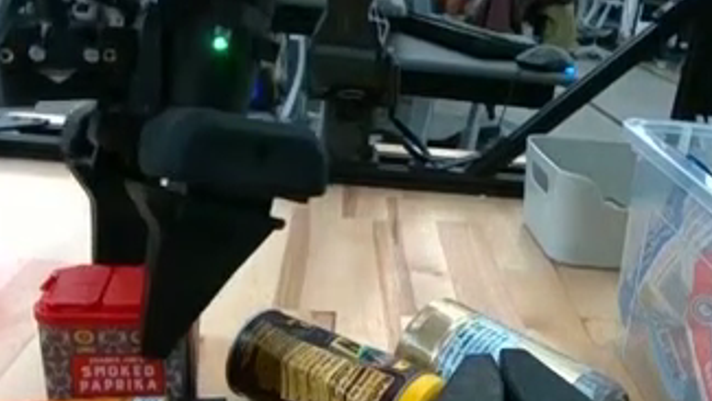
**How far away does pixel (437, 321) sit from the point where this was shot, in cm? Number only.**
37.1

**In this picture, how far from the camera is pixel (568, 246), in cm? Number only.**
60.2

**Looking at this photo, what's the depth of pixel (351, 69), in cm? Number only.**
72.9

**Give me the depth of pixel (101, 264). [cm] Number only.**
35.0

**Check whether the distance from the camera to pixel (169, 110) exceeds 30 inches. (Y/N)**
N

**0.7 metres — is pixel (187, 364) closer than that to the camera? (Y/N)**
Y

